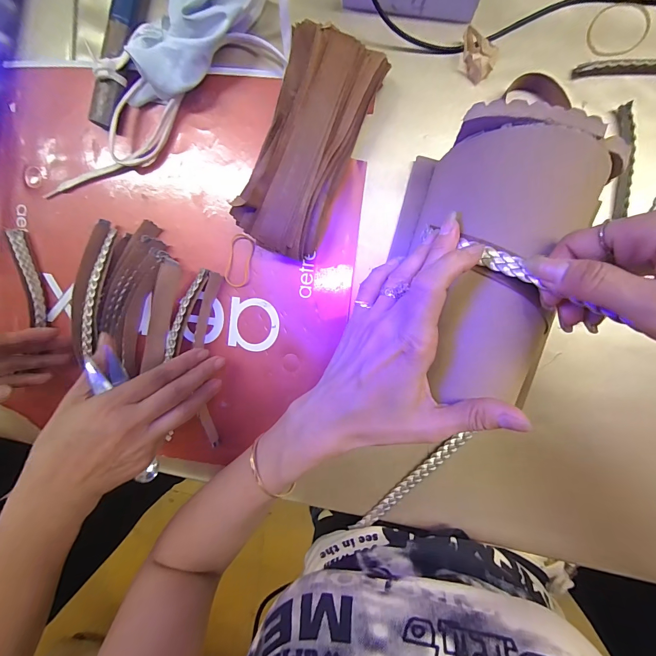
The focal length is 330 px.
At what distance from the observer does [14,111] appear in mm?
358

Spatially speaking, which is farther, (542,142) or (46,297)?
(46,297)

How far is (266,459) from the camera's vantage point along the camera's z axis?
236mm

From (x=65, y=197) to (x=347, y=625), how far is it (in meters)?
0.461

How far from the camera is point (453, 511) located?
0.341 m

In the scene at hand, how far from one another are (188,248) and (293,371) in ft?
0.562

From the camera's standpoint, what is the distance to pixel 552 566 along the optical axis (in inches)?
13.73

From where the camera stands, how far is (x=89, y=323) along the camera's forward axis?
0.328 m

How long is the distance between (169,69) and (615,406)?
522mm

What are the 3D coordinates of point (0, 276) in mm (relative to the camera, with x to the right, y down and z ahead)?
(-371, -59, 371)

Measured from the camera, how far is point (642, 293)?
5.77 inches

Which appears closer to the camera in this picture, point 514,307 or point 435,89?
point 514,307

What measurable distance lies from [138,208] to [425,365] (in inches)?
13.08

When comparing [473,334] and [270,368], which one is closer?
[473,334]

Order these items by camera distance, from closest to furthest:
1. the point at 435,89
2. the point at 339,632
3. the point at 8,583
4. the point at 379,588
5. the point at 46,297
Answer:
1. the point at 339,632
2. the point at 379,588
3. the point at 8,583
4. the point at 435,89
5. the point at 46,297

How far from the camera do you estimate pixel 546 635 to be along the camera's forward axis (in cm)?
18.0

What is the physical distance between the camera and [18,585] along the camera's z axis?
239 millimetres

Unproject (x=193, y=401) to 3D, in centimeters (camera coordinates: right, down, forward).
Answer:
(-12.4, 6.8, 30.2)

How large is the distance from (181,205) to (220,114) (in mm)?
97

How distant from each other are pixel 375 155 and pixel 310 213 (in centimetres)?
9.1

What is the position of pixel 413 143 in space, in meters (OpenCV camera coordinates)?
(0.081, -0.175, 0.310)

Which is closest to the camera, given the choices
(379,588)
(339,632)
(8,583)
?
(339,632)

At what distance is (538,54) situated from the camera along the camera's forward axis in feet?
0.961
